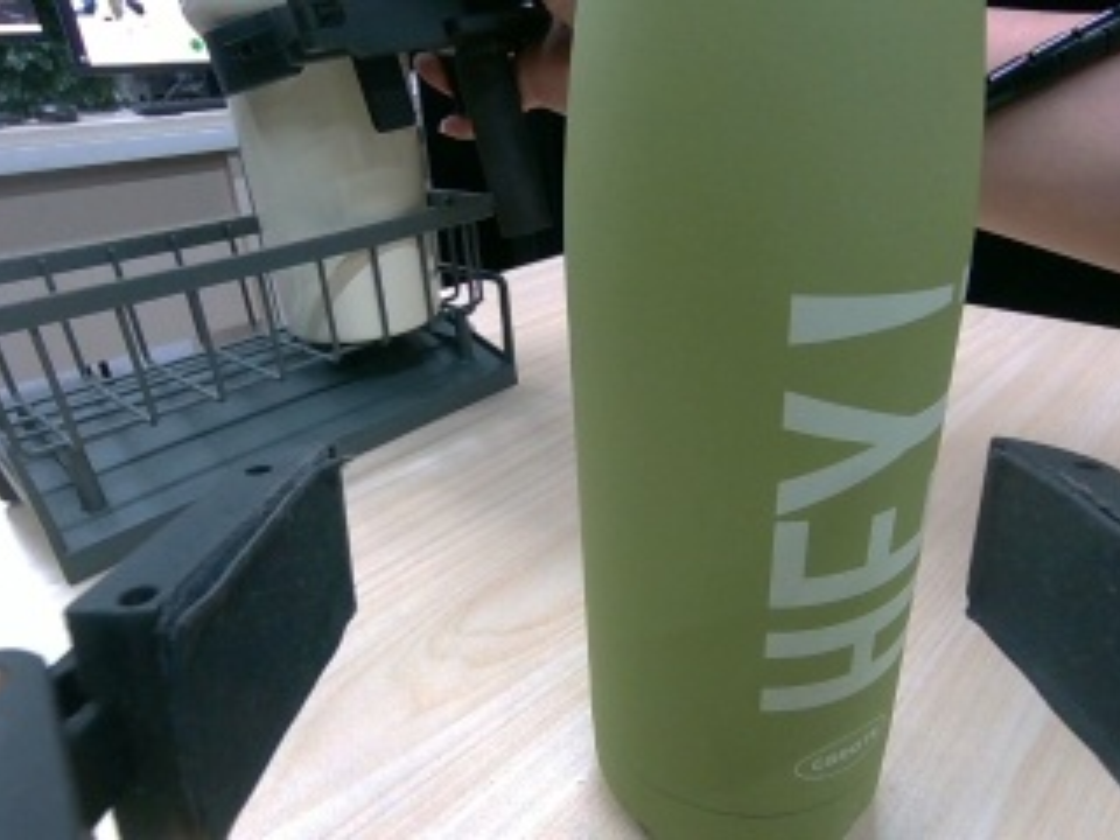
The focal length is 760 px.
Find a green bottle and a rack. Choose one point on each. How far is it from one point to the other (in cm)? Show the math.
Green bottle: pixel (778, 117), depth ≈ 9.7 cm
Rack: pixel (131, 439), depth ≈ 32.1 cm
Gap in the image plane ≈ 22.7 cm
Depth gap = 32.1 - 9.7 = 22.4 cm
Total distance = sqrt(gap in the image plane^2 + depth gap^2) = sqrt(22.7^2 + 22.4^2) = 31.9 cm
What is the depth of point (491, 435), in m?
0.37
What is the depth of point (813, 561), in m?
0.12
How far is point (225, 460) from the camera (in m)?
0.32
